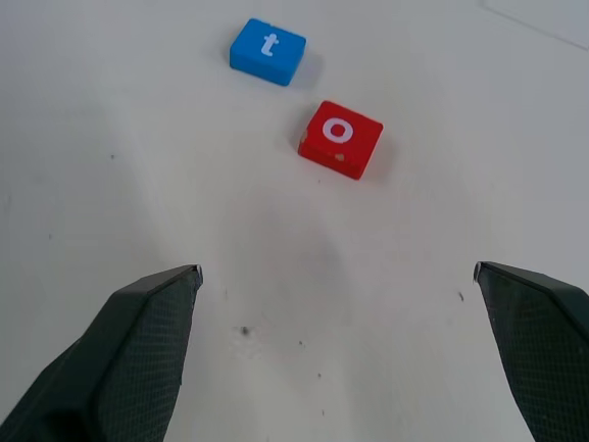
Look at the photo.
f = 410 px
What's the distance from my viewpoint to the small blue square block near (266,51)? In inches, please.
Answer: about 7.8 inches
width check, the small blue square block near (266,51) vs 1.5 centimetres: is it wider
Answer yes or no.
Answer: yes
